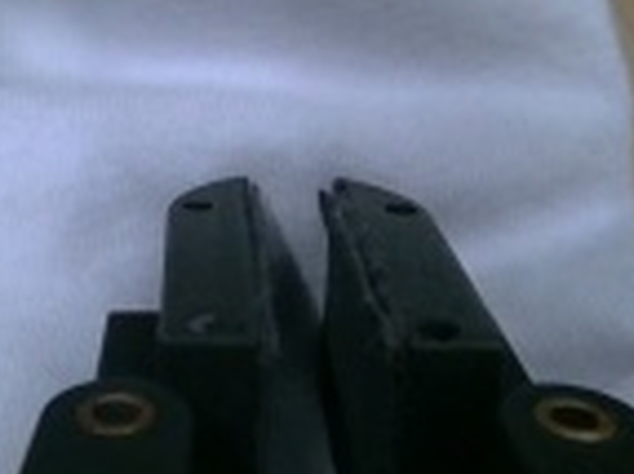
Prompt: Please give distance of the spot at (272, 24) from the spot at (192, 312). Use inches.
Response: 1.5

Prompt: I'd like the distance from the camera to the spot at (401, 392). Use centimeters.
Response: 7.1

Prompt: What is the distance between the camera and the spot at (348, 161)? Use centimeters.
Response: 9.9

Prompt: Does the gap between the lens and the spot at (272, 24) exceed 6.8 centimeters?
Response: yes

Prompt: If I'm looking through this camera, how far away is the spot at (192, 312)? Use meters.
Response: 0.073

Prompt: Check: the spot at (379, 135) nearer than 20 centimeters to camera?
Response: yes

